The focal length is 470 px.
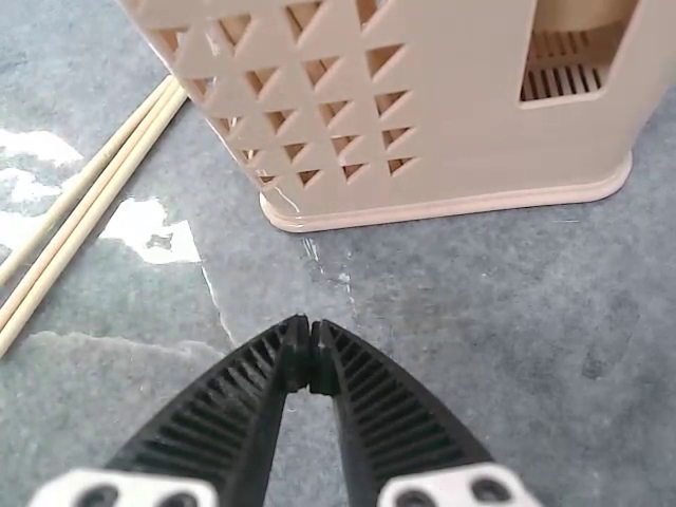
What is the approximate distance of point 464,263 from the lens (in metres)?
0.179

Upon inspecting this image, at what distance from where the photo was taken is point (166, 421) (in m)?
0.088

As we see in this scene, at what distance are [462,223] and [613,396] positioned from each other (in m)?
0.078

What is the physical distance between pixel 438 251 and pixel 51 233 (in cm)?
17.9

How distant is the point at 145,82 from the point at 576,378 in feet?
0.808

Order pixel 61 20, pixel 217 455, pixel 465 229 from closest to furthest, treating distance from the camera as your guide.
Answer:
pixel 217 455 < pixel 465 229 < pixel 61 20

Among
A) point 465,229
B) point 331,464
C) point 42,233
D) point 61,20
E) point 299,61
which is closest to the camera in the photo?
point 299,61

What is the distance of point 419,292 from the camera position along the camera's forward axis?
0.178 m

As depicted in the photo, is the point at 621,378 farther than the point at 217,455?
Yes

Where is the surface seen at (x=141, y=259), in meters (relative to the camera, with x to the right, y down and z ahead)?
(-0.090, 0.002, 0.208)

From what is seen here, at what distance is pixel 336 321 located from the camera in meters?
0.179

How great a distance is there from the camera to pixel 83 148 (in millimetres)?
243

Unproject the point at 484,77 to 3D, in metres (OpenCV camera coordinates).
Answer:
(0.035, -0.045, 0.123)

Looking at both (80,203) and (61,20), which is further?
(61,20)

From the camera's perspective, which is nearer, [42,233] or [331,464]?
[331,464]

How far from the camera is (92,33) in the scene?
283 millimetres

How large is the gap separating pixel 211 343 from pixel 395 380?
104 millimetres

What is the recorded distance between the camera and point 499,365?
162mm

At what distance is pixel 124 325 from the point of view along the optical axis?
0.643ft

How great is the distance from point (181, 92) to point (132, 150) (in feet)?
0.130

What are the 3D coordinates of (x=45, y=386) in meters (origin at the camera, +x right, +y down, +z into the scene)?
(-0.121, 0.053, 0.191)

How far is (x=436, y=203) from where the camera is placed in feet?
0.601

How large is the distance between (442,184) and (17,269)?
193mm
